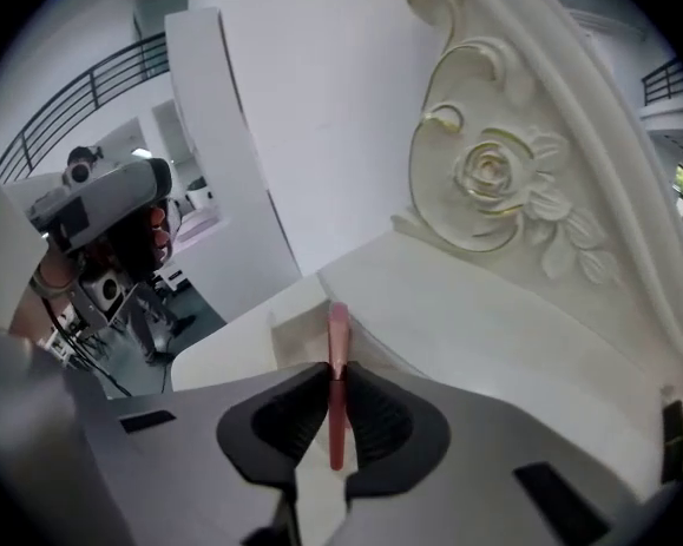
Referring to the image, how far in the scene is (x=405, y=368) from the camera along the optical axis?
0.11 m

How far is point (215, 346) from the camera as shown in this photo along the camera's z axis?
257 millimetres

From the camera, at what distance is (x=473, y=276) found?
0.16m

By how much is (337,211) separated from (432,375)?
0.43 m

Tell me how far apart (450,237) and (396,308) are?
102 millimetres

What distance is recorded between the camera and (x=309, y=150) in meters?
0.40

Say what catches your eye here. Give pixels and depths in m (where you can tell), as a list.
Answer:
- pink stick (336,366)
- drawer (293,318): 0.194 m

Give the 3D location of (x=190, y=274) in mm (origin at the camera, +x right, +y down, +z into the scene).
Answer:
(-835, 7, 806)

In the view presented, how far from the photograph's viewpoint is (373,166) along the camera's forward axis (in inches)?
11.11

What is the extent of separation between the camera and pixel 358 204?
37.4 cm

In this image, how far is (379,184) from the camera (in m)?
0.29

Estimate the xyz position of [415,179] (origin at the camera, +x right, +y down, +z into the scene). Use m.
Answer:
(0.081, -0.101, 0.174)

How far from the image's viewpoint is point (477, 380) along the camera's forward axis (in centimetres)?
9.1

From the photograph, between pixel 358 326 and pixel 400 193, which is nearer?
pixel 358 326

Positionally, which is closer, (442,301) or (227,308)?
(442,301)

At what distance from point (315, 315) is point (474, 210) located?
20.2 centimetres

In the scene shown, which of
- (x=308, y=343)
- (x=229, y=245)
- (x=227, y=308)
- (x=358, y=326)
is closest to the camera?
(x=358, y=326)

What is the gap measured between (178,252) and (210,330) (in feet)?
2.88
